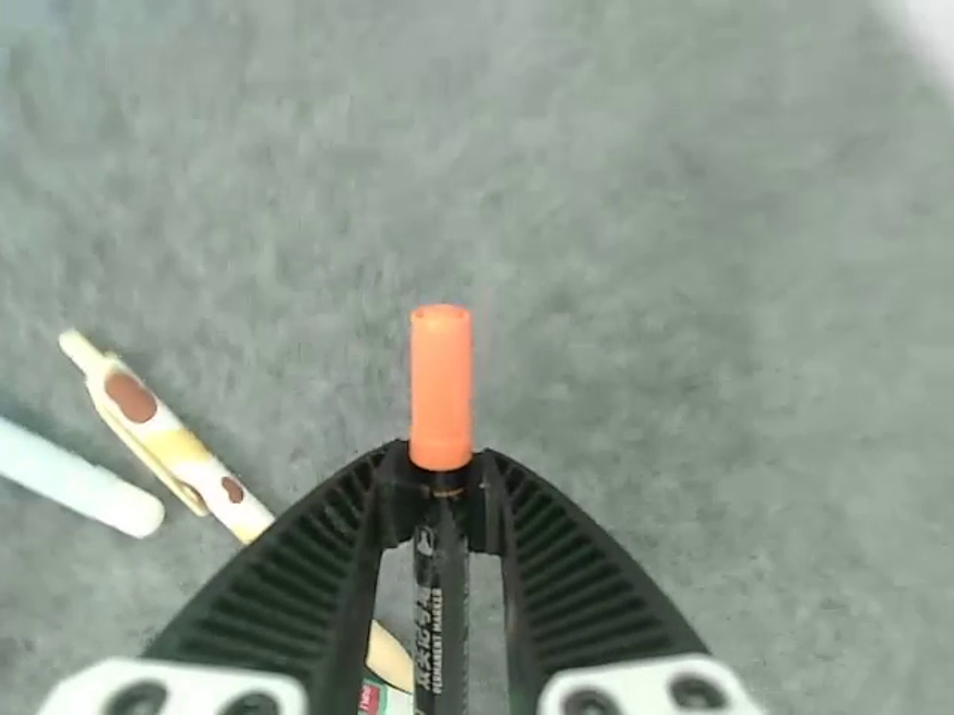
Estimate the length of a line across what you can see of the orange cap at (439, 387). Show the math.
Physical span ≈ 1.1 cm
Edge pixels: (411, 388), (472, 387)
Apparent span = √((472 - 411)² + (388 - 387)²) = 61 px
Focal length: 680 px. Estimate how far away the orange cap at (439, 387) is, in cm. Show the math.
Distance = focal length × physical span / apparent span = 680 × 1.1 / 61 = 12.3 cm
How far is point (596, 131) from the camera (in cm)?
23.1
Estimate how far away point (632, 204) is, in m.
0.24
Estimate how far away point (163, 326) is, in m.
0.20
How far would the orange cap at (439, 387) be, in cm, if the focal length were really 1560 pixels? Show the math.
Distance = focal length × physical span / apparent span = 1560 × 1.1 / 61 = 28.1 cm
